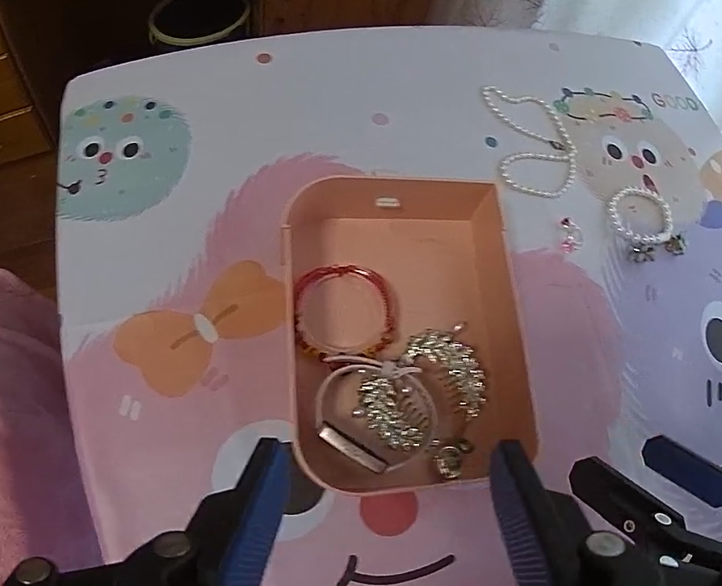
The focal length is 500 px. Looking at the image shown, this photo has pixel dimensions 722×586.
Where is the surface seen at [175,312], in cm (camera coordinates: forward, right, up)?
(29.3, -11.5, -1.1)

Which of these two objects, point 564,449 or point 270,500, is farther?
point 564,449

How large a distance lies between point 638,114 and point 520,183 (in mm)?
201

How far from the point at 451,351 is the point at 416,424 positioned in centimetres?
4.9

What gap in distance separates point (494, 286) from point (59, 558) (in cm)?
49.2

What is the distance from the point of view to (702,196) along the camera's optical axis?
405mm

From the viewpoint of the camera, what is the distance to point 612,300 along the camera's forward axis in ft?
1.115

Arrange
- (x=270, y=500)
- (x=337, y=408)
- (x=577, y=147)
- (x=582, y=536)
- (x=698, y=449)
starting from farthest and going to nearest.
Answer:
(x=577, y=147) → (x=698, y=449) → (x=337, y=408) → (x=270, y=500) → (x=582, y=536)

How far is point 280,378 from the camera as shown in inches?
11.29

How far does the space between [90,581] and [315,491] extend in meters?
0.206

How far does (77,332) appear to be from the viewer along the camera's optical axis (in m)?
0.278

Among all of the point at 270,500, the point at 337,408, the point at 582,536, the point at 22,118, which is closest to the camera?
the point at 582,536

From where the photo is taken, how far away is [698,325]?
13.60 inches

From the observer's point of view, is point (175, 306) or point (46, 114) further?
point (46, 114)

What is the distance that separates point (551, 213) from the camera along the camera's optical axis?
0.362 metres

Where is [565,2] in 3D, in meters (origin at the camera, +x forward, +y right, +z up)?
(0.548, 0.268, 0.397)

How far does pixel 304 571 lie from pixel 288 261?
0.566ft

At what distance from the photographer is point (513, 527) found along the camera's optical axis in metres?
0.091

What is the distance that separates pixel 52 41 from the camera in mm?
812

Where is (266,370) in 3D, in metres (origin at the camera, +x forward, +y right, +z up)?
(0.287, -0.056, -0.045)

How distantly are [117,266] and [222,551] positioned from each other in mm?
266

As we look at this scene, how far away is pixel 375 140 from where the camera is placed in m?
0.362

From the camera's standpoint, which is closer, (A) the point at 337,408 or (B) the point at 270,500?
(B) the point at 270,500
